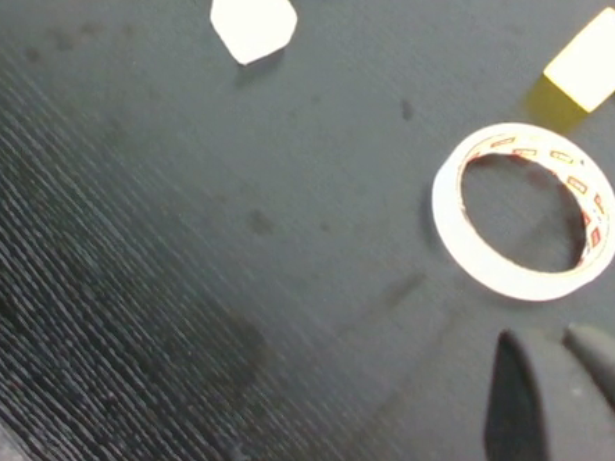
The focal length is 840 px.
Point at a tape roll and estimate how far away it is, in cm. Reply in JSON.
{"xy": [528, 211], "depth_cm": 45.0}
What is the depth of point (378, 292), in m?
0.412
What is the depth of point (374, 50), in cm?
48.1
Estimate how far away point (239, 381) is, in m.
0.381
